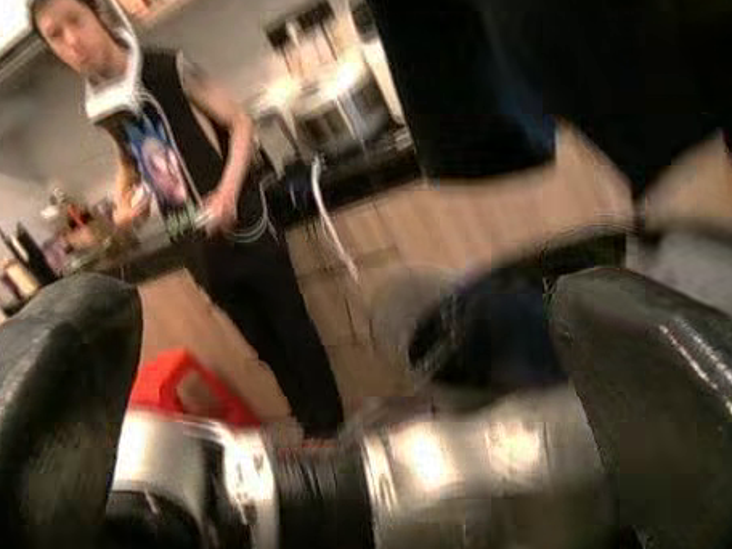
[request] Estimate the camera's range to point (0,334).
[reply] 2.9 inches
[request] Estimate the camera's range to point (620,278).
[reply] 3.7 inches
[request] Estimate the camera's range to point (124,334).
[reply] 3.6 inches
